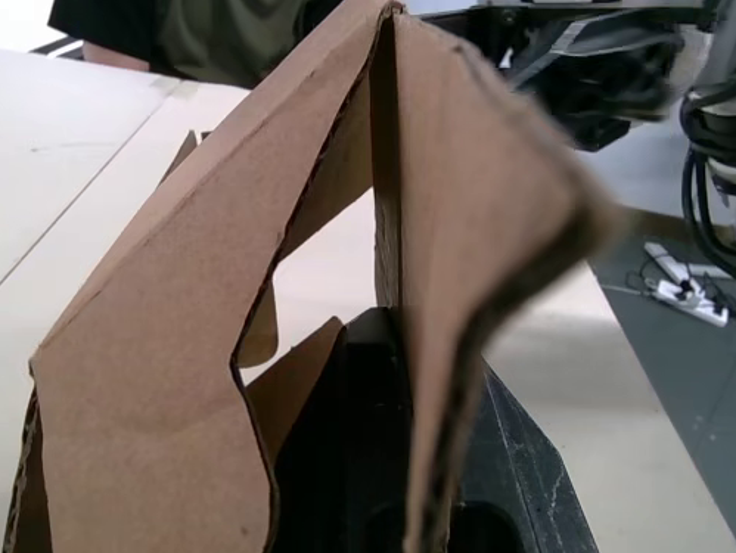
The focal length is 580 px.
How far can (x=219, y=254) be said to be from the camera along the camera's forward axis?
0.06m

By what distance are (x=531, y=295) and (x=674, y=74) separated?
16.0 cm

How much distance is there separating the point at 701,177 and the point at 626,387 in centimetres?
12.7

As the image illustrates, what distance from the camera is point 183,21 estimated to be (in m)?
0.95

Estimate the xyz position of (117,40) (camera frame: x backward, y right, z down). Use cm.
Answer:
(-88.4, -39.1, -36.9)

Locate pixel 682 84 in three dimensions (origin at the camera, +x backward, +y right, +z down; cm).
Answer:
(-18.4, 9.8, -6.0)

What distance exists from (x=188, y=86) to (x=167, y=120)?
114 millimetres

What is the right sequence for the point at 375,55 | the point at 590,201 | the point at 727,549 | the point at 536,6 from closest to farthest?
the point at 590,201, the point at 375,55, the point at 536,6, the point at 727,549

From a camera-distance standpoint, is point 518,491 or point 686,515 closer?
point 518,491

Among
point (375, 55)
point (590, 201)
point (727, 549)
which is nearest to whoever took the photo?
point (590, 201)

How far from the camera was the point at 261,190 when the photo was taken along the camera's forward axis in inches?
2.28

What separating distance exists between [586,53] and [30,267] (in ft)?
1.04

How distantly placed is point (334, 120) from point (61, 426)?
0.04 meters

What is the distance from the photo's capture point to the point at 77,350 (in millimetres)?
59

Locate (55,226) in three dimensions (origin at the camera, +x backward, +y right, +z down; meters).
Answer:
(-0.375, -0.208, -0.034)

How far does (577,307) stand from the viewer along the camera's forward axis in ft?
1.27

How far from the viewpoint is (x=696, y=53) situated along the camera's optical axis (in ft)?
0.59

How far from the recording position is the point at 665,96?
18.2cm

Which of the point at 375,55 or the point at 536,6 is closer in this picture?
the point at 375,55

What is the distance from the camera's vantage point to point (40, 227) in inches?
14.61

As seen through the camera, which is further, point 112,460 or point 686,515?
point 686,515

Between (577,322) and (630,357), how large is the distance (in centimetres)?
3.9

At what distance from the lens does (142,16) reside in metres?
0.90
